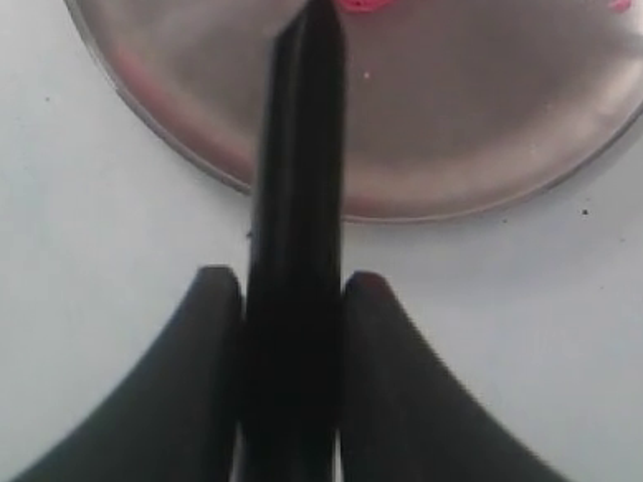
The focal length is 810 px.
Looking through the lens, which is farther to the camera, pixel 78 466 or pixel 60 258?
pixel 60 258

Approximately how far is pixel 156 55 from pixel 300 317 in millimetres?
228

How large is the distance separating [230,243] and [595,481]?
16.4cm

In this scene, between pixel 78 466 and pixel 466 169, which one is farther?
pixel 466 169

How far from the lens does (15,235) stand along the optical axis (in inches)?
12.32

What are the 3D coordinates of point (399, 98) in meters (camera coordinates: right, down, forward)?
(0.031, -0.057, 0.324)

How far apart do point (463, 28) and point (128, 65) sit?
0.137 meters

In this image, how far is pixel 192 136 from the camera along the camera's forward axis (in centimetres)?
30.7

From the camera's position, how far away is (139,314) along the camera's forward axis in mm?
313

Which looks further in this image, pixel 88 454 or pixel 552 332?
pixel 552 332

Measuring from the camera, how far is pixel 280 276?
115 mm

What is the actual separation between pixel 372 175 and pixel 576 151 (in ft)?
0.270

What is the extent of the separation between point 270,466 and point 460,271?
225 mm

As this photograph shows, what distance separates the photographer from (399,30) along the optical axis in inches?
12.88

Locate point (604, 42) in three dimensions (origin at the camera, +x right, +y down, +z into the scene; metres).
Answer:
(0.116, -0.082, 0.334)

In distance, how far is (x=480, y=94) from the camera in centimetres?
32.6

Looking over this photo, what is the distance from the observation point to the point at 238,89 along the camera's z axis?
1.041 ft

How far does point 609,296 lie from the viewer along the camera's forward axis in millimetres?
333

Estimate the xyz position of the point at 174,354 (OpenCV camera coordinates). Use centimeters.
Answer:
(-1.7, 1.3, 9.8)

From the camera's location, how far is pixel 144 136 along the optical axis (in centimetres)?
32.3

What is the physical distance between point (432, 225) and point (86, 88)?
15.0 cm
